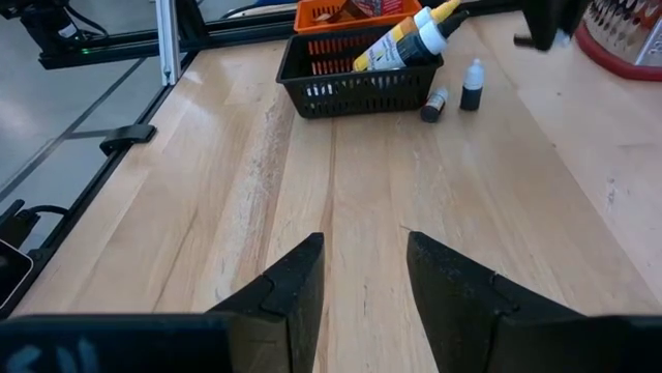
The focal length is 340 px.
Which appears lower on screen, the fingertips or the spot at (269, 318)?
The spot at (269, 318)

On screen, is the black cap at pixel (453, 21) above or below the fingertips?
Above

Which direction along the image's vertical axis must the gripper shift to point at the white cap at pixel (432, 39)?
Up

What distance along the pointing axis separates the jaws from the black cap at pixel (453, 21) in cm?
22.3 centimetres

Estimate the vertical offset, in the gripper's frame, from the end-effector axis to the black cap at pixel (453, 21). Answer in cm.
Up: 8.9 centimetres

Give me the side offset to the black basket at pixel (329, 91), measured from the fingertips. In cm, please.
Left: 1.4 centimetres

